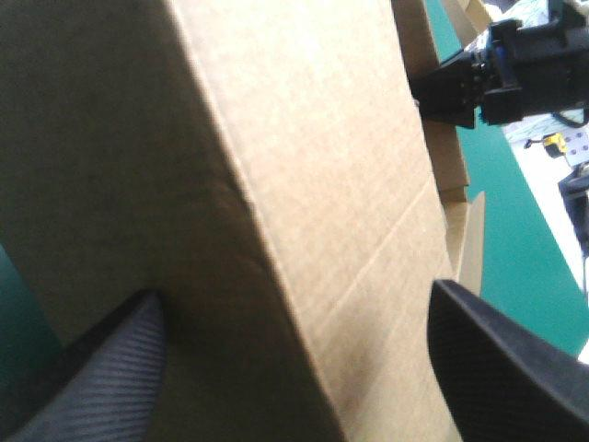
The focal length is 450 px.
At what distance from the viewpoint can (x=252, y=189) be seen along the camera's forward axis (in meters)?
0.095

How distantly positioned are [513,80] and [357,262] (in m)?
0.298

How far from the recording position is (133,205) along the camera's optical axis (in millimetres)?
108

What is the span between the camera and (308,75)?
123 millimetres

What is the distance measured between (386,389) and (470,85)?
33.0cm

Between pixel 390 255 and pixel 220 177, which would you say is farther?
pixel 390 255

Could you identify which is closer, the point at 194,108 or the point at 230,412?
the point at 194,108

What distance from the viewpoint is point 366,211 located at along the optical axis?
14.2 centimetres

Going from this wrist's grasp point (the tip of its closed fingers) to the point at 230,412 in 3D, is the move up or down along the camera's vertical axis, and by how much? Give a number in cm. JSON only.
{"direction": "down", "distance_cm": 2.7}

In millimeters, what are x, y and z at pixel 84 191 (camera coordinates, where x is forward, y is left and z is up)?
(114, 51, 2)

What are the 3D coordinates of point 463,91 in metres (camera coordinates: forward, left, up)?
(0.402, -0.151, 0.094)

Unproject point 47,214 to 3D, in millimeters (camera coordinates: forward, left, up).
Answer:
(125, 66, -4)

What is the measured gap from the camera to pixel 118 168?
0.105 meters

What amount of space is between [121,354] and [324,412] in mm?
49

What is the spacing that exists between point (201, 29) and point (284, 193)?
39mm

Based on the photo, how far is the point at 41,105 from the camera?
10.9cm

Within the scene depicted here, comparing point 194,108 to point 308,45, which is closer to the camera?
point 194,108

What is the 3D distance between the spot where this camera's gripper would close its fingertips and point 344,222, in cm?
2.9

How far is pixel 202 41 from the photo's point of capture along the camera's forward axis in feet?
0.294

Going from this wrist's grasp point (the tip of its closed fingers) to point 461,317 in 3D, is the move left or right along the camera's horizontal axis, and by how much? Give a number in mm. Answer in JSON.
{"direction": "right", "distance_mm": 35}

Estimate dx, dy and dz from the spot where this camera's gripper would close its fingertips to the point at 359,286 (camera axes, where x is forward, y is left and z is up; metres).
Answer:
(0.010, -0.018, 0.006)

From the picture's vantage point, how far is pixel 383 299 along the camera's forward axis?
14.2 cm

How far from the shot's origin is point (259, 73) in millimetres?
104

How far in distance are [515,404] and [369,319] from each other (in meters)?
0.056

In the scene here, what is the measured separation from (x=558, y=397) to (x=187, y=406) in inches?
3.94
